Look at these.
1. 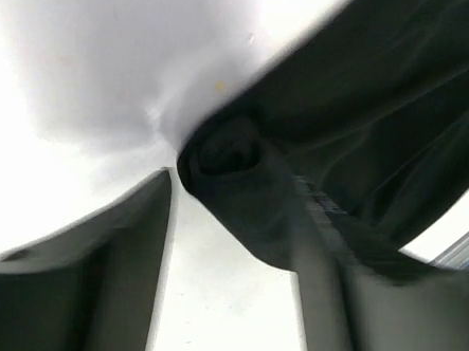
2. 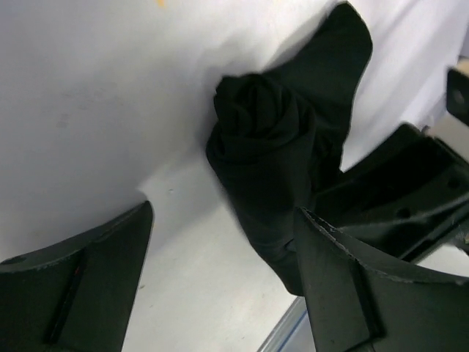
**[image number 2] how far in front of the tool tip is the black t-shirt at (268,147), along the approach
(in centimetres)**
2.6

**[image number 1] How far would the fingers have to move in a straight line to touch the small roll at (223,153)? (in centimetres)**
2.8

